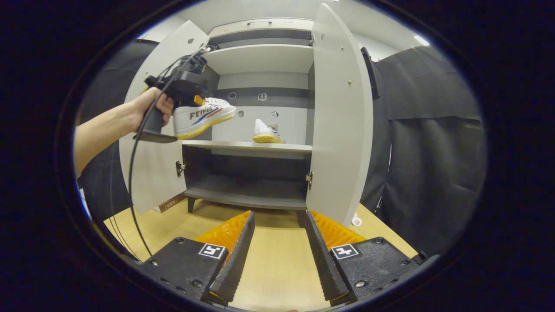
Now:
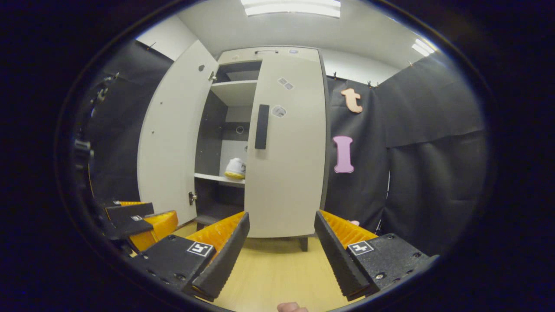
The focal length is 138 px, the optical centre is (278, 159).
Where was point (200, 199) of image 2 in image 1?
[189, 170]
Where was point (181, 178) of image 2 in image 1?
[167, 148]
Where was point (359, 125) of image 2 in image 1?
hidden
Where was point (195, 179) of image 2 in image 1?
[183, 147]
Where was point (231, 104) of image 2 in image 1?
[223, 72]
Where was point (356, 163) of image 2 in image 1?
hidden
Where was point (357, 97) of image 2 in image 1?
hidden
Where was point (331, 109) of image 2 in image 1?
hidden
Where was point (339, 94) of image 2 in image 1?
hidden
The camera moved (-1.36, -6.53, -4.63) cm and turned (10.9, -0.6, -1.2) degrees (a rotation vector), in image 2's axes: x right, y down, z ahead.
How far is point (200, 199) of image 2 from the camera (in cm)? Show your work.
Match in image 1: (189, 170)
Lens distortion: too large to triangulate
Depth by eye ≈ 50.2 cm
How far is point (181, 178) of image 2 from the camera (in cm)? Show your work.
Match in image 1: (167, 148)
Lens distortion: too large to triangulate
Depth by eye ≈ 39.2 cm
